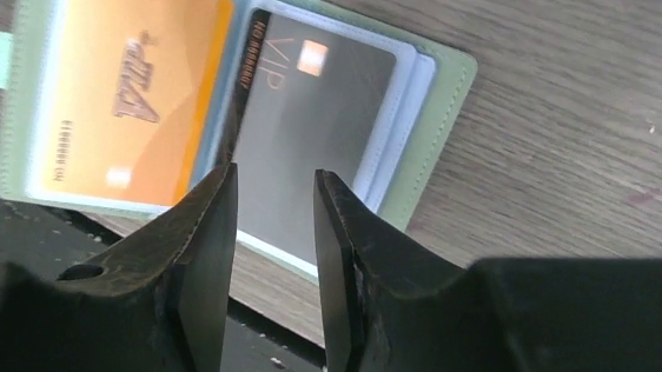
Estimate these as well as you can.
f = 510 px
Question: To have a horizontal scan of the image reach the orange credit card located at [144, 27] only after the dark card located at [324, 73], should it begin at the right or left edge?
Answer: Right.

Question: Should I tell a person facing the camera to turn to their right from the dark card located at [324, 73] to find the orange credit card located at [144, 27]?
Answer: Yes.

